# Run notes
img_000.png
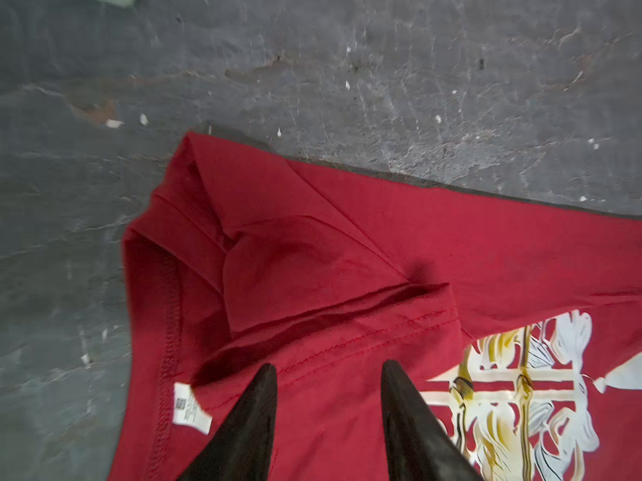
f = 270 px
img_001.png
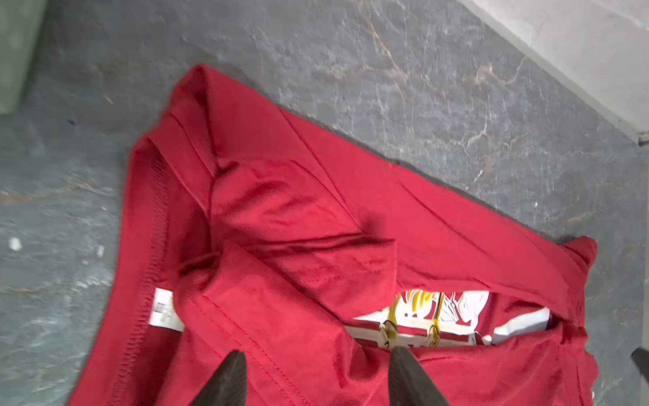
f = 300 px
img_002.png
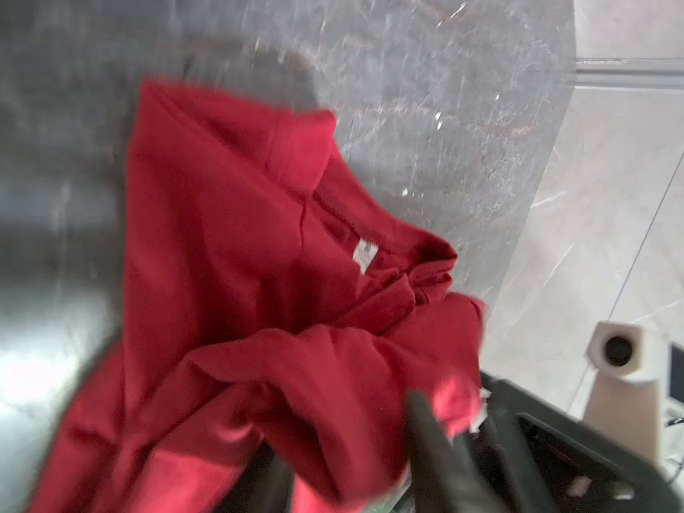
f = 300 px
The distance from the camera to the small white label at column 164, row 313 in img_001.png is 16.6 centimeters.
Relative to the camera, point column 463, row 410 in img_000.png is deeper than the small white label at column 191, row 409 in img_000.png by 4.0 centimeters.
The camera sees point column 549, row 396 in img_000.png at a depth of 20.3 centimeters.
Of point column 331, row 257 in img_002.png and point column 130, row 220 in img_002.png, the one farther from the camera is point column 331, row 257 in img_002.png.
